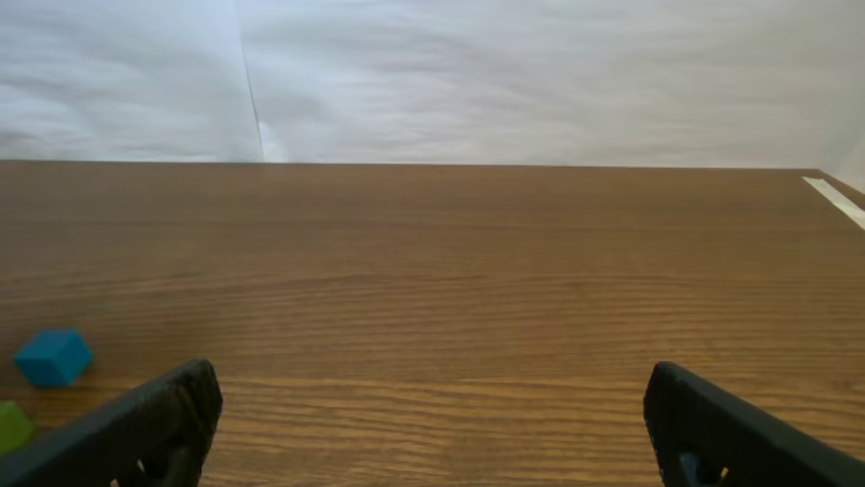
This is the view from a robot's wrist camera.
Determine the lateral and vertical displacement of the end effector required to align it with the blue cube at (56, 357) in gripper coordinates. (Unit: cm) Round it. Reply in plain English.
The gripper should go 25 centimeters left and 13 centimeters down.
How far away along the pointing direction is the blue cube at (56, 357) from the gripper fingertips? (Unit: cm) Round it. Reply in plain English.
15 centimeters in the pointing direction.
